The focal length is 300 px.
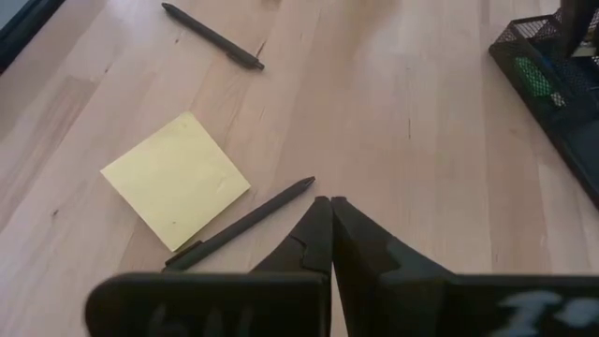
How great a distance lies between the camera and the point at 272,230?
24.2cm

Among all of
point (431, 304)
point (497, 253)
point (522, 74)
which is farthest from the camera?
point (522, 74)

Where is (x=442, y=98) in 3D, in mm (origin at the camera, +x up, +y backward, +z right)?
(72, -312, 147)

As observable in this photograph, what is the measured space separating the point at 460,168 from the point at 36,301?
1.143ft

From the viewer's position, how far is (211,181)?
0.777 ft

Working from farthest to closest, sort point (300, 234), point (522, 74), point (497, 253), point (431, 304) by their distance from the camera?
1. point (522, 74)
2. point (497, 253)
3. point (300, 234)
4. point (431, 304)

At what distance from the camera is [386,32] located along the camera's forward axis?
1.145ft

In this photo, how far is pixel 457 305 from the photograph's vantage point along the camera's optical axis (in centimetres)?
3.6

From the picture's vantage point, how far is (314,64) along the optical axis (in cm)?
32.1

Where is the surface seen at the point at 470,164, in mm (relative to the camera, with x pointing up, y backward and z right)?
(5, -281, 159)

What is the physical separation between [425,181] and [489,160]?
70mm

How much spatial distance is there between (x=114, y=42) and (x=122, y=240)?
0.213 metres

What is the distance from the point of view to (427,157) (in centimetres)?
28.1

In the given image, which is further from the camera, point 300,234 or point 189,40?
point 189,40

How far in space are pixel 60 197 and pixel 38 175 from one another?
0.097 feet

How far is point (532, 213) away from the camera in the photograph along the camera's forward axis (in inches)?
10.38

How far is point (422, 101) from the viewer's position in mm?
309

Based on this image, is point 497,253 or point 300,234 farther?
point 497,253

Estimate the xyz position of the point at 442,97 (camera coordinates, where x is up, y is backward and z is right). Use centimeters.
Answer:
(7.3, -31.3, 14.7)

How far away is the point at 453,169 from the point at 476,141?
43 mm

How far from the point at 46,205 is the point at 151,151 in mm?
101

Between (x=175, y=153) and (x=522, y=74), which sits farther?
(x=522, y=74)

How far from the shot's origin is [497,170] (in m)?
0.280
